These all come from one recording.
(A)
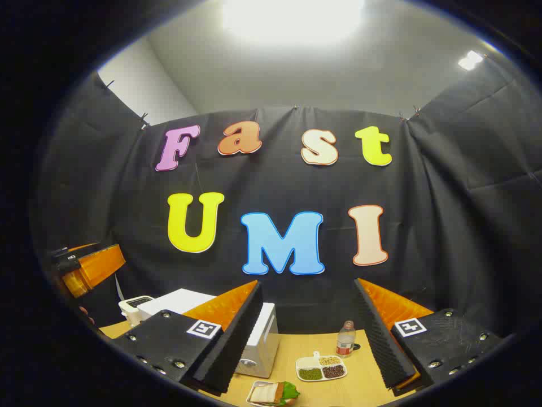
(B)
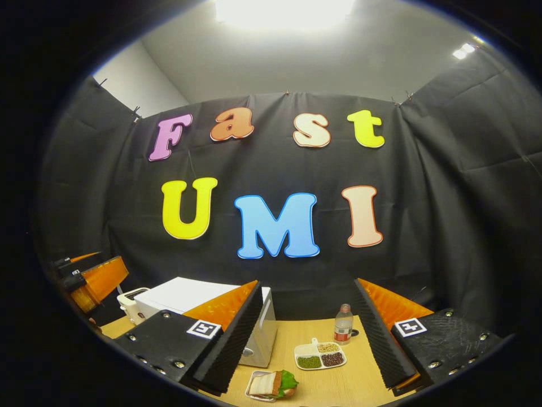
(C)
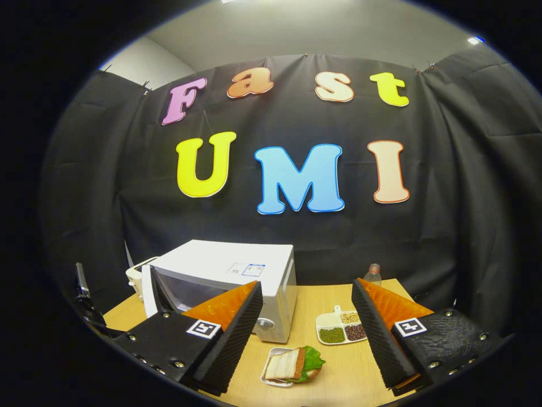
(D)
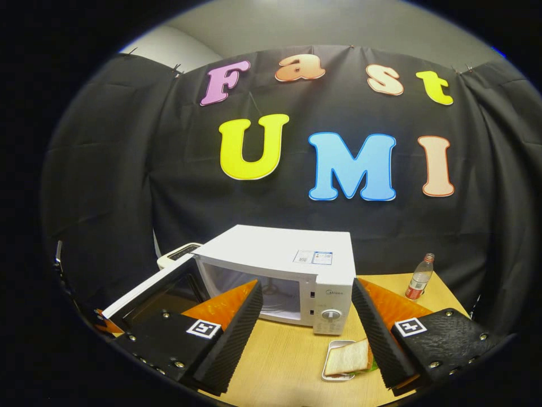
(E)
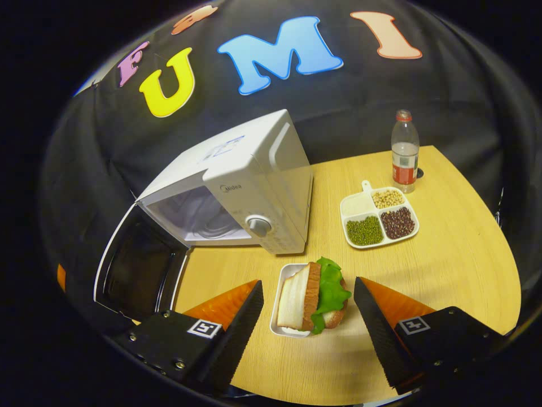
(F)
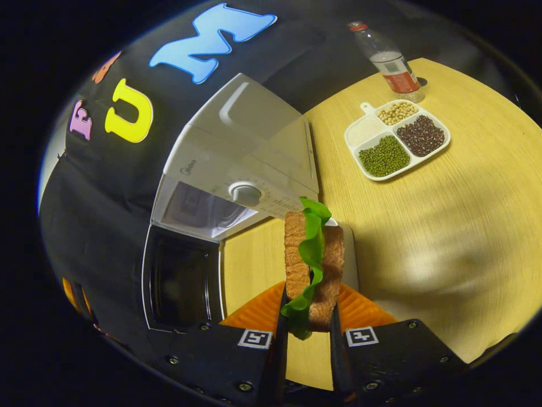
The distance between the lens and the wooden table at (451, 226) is 12 centimetres.
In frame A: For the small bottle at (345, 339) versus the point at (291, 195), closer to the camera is the small bottle at (345, 339).
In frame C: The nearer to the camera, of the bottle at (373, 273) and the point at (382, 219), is the bottle at (373, 273).
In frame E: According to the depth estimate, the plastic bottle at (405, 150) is 27 centimetres from the camera.
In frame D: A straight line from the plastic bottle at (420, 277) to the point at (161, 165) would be 124 centimetres long.
